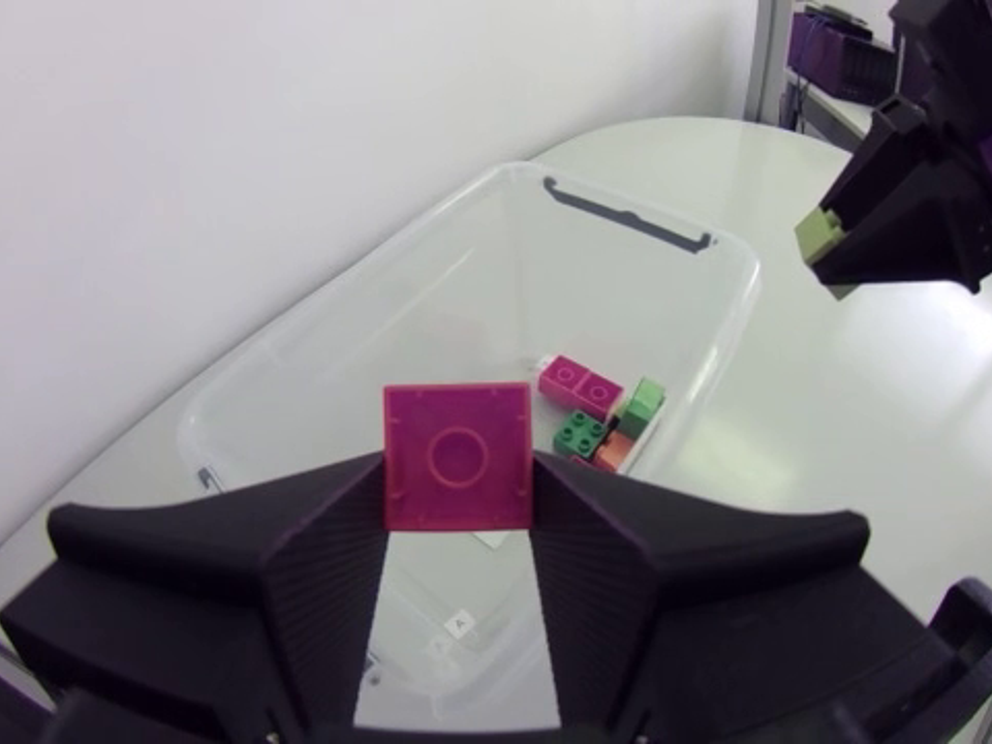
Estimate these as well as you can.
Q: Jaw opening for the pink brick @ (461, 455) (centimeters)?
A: 3.3
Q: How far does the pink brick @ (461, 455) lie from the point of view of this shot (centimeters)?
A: 10.3
